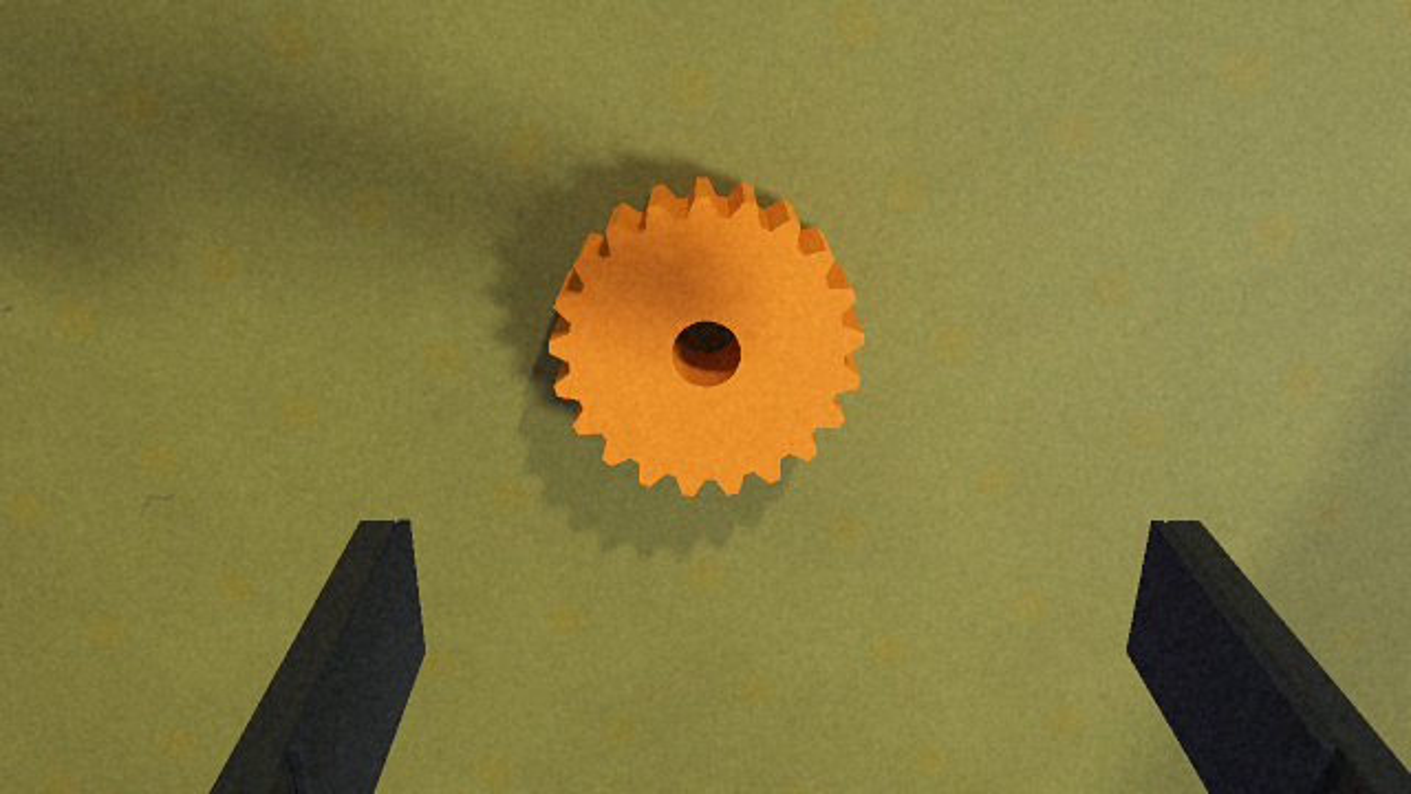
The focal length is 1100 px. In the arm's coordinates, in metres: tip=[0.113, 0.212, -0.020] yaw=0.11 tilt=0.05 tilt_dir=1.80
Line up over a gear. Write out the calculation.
Gear: at (724, 387)
Where the gripper would land: (753, 379)
Gap right in the picture ≈ -0.005 m
Gap up in the picture ≈ -0.001 m
Picture right, in the arm's axes = (cos(yaw), sin(yaw)) = (cos(0.11), sin(0.11)) = (0.994, 0.110)
Picture up, in the arm's axes = (-sin(yaw), cos(yaw)) = (-0.110, 0.994)
Move = gap right × picture right + gap up × picture up = -0.005 × (0.994, 0.110) + (-0.001) × (-0.110, 0.994) = (-0.005, -0.002) m
Target = tip + move = (0.113, 0.212) + (-0.005, -0.002) = (0.108, 0.210) m
Length of the move = √((-0.005)² + (-0.002)²) = 0.005 m
Lined up already (within 0.02 m)? 0.005 < 0.02, so yes
